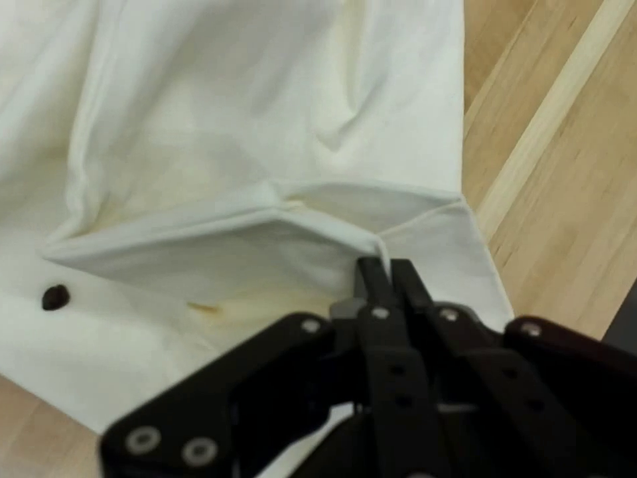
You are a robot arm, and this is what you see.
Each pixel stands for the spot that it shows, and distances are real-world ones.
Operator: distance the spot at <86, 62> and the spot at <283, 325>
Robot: About 187 millimetres.
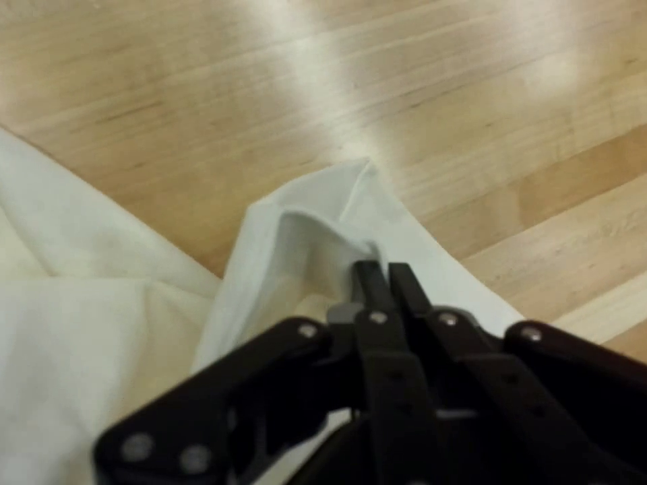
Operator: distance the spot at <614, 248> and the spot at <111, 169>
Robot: About 258 millimetres.
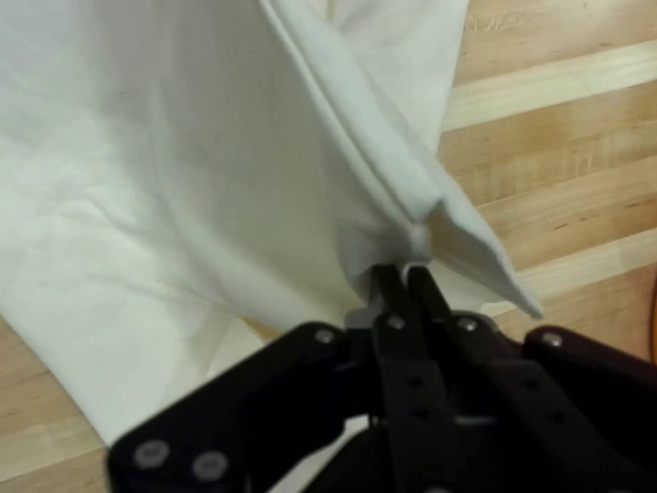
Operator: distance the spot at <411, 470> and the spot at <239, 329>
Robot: About 235 millimetres.
